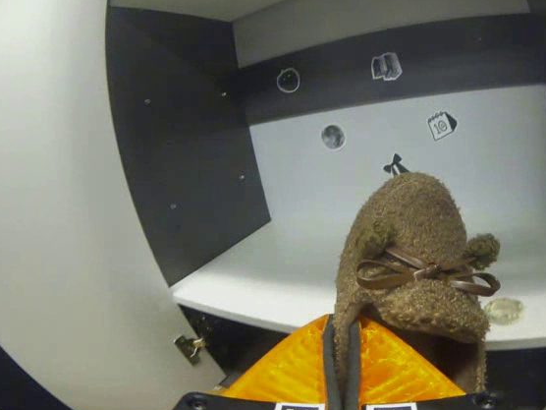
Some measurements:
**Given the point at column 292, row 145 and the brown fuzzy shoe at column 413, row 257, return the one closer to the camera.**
The brown fuzzy shoe at column 413, row 257 sits closer.

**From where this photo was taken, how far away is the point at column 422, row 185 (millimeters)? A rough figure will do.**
Looks like 158 mm.

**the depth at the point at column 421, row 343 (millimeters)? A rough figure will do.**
It's roughly 128 mm from the lens.

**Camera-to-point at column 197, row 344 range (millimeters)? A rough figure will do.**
Depth: 383 mm.

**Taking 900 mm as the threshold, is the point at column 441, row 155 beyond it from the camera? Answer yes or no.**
No.

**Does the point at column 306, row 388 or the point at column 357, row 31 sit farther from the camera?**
The point at column 357, row 31.

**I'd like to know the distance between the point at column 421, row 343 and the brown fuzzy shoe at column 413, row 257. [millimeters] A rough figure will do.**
51 mm or so.

